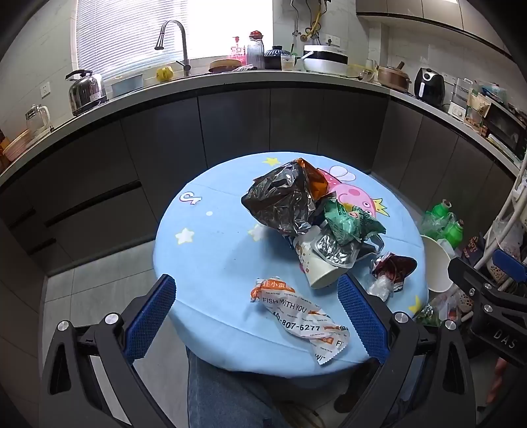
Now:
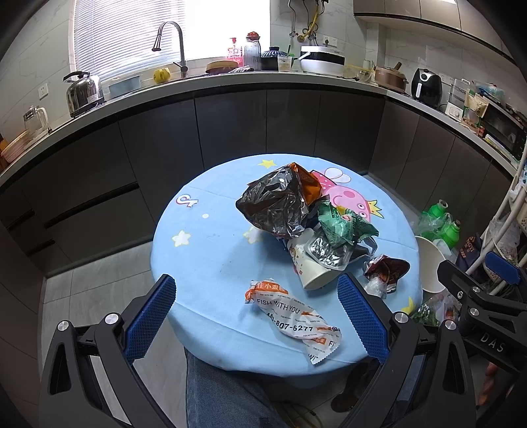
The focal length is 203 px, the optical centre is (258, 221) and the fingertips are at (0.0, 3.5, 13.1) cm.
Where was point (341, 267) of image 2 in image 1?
[348, 264]
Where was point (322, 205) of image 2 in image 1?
[329, 202]
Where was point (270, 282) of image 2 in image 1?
[277, 281]
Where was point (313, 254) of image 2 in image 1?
[319, 251]
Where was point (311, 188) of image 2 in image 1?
[317, 184]
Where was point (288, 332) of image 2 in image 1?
[295, 331]
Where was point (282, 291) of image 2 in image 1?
[289, 290]
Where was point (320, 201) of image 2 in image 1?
[327, 198]
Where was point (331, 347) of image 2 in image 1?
[338, 346]
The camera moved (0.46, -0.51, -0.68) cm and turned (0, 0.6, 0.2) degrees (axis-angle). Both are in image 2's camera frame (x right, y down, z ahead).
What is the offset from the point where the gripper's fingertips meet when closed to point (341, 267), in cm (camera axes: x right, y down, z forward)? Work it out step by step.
Same point in image 1: (348, 264)
Lens distortion: small
Corrected for the turn = (348, 264) rotated by (0, -0.6, -0.2) degrees = (346, 263)
Parallax in x = 346 - 341 = 5 px, too small to triangulate
Estimated depth ≈ 25.8 cm
Right of the camera ≈ 11.4 cm
Down from the camera ≈ 6.3 cm
Offset = (right, down, depth) - fingertips = (11.4, 6.3, 25.8) - (0.0, 3.5, 13.1) = (11.4, 2.8, 12.7) cm
If I closed now, would that point be between the fingertips? no
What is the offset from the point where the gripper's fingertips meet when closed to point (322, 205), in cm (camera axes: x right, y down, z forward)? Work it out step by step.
Same point in image 1: (329, 202)
Lens distortion: small
Corrected for the turn = (329, 202) rotated by (0, -0.6, -0.2) degrees = (327, 202)
Parallax in x = 327 - 322 = 5 px, too small to triangulate
Estimated depth ≈ 30.6 cm
Right of the camera ≈ 10.1 cm
Down from the camera ≈ -2.5 cm
Offset = (right, down, depth) - fingertips = (10.1, -2.5, 30.6) - (0.0, 3.5, 13.1) = (10.1, -6.0, 17.5) cm
If I closed now, would that point be between the fingertips? no
